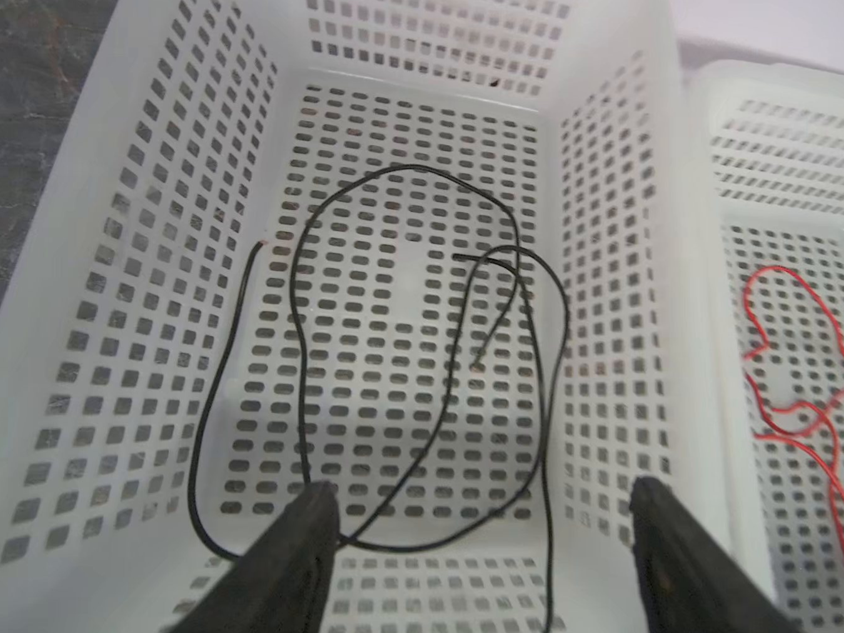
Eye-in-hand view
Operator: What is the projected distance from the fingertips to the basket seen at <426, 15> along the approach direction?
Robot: 0.248 meters
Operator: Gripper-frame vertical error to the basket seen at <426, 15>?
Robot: 0.101 meters up
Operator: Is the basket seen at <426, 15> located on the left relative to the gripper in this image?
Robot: yep
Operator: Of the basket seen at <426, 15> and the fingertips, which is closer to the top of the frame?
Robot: the basket seen at <426, 15>
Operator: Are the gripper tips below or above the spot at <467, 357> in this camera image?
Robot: below
